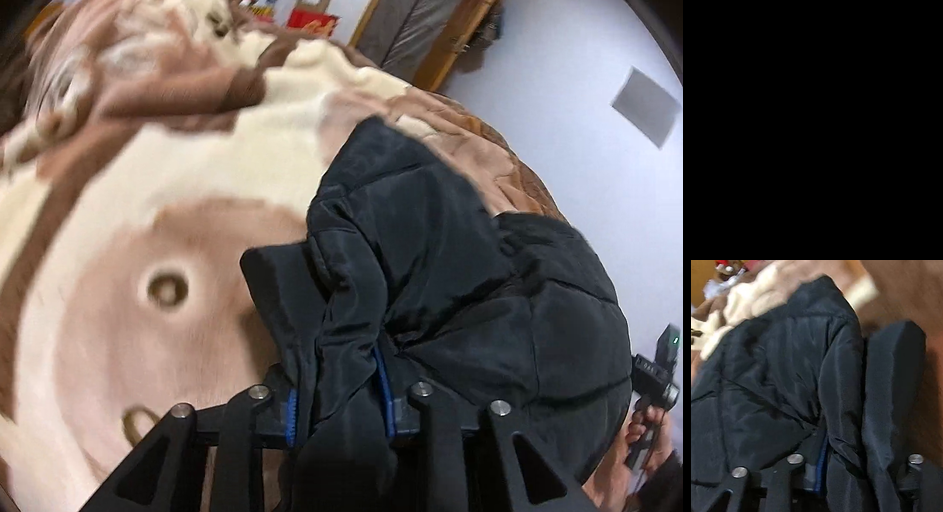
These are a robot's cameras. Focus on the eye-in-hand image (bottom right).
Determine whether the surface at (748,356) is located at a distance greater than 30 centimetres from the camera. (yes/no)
No
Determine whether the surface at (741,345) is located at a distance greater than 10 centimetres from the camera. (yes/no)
Yes
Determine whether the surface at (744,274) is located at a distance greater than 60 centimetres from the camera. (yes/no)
Yes
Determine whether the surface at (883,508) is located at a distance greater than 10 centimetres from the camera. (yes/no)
No
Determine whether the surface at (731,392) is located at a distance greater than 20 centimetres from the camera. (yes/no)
No
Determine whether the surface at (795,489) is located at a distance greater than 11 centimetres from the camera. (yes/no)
No
